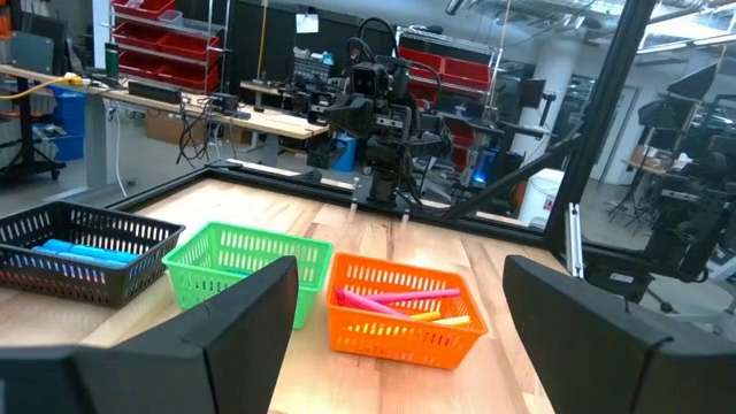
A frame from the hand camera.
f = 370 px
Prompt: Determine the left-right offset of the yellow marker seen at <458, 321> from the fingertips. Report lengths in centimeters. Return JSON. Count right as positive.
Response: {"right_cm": 7.5}

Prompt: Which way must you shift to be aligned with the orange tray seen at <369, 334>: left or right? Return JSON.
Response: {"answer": "left"}

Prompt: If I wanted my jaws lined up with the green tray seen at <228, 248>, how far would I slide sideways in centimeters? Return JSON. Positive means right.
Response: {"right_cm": -18.2}

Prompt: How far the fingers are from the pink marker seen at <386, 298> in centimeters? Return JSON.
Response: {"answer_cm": 31.4}

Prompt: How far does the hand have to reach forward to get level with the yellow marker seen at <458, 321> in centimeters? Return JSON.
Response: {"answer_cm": 21.4}

